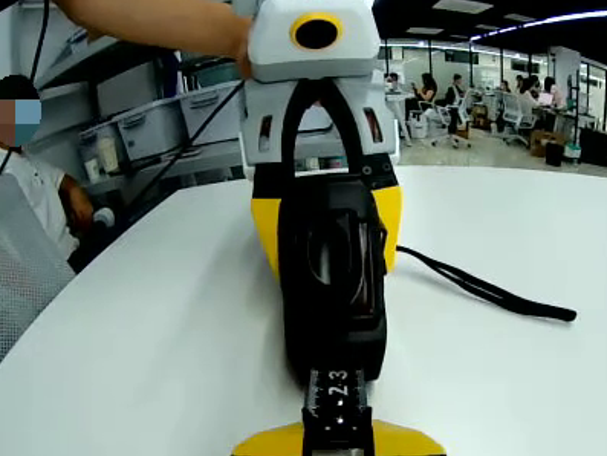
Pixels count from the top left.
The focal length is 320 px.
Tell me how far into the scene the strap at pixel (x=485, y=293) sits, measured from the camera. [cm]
18.1 cm.

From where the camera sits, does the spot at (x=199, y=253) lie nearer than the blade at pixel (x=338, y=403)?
no

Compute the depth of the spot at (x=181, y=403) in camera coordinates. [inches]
About 5.6 in.

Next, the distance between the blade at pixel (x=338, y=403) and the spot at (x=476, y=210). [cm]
Looks like 27.7 cm.

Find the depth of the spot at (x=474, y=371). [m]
0.133 m from the camera.

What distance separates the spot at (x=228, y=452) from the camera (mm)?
114 mm, roughly.

